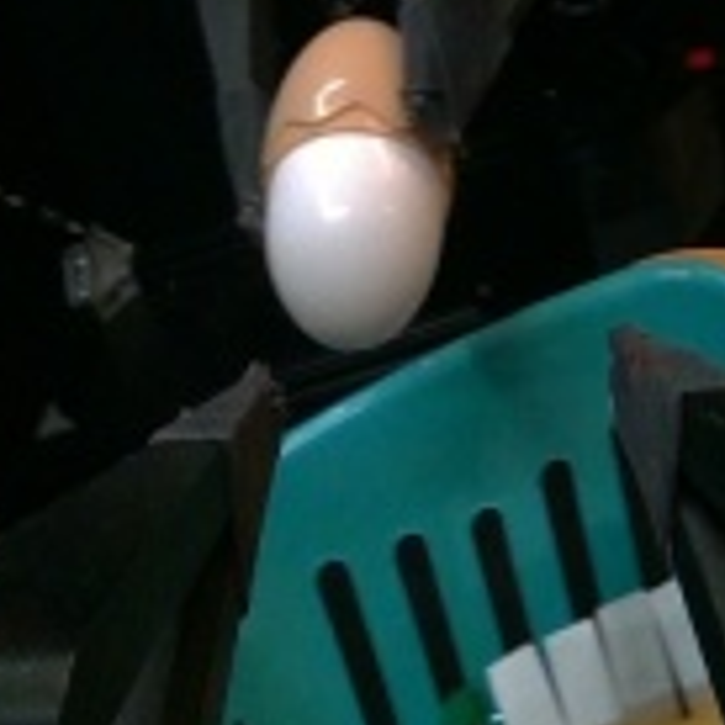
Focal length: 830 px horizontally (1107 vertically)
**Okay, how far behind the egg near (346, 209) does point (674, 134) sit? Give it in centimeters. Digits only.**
27.7

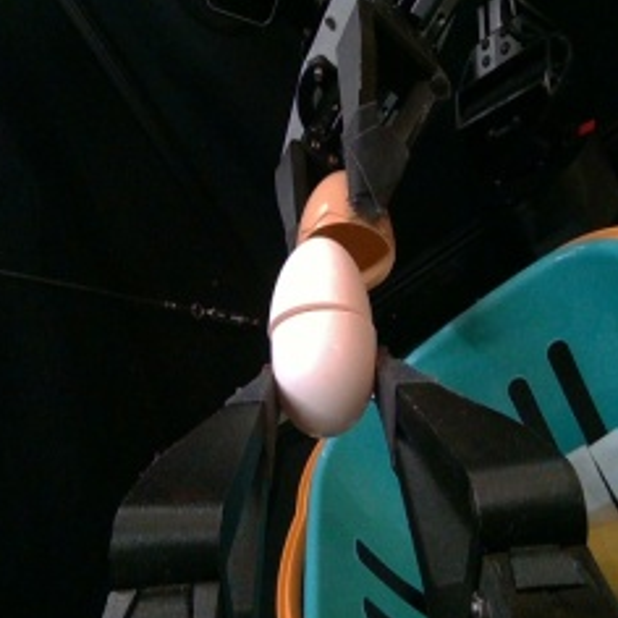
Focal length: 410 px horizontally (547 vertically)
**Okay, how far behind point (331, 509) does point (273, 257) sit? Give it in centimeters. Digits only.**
48.3

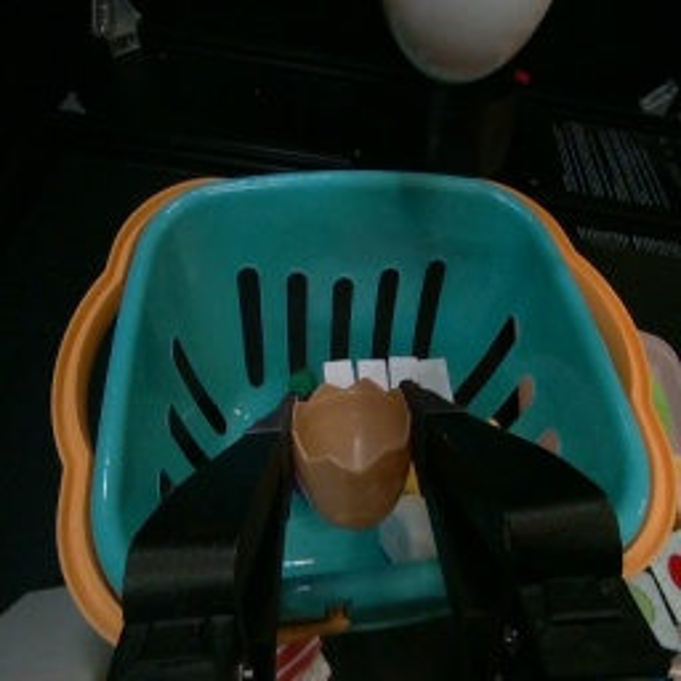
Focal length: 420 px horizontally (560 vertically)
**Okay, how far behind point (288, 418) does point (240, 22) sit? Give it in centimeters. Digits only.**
45.1

